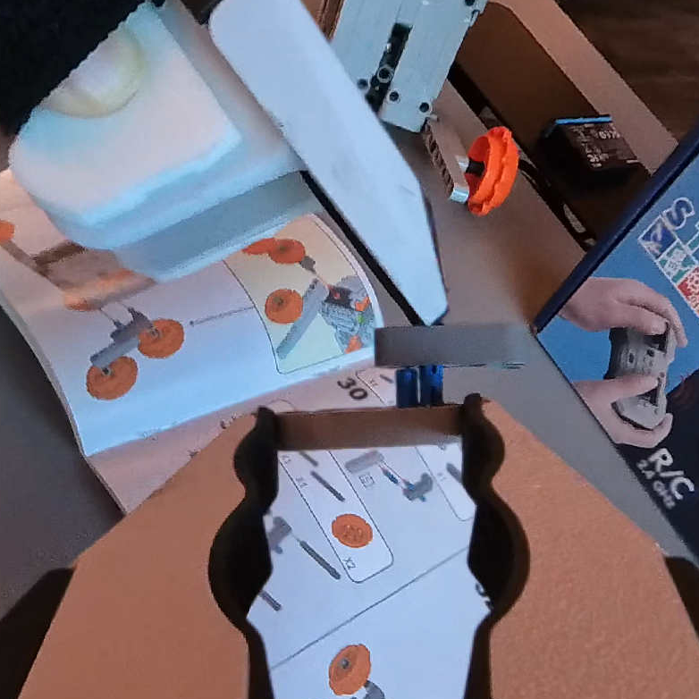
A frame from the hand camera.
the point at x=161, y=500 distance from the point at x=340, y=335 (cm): 17.4
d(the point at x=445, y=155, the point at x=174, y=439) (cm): 19.6
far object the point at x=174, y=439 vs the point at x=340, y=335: point at x=340, y=335
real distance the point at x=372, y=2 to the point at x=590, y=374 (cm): 18.6
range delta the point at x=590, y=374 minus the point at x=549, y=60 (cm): -20.8
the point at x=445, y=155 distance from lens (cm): 35.2
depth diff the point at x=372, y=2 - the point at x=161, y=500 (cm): 23.7
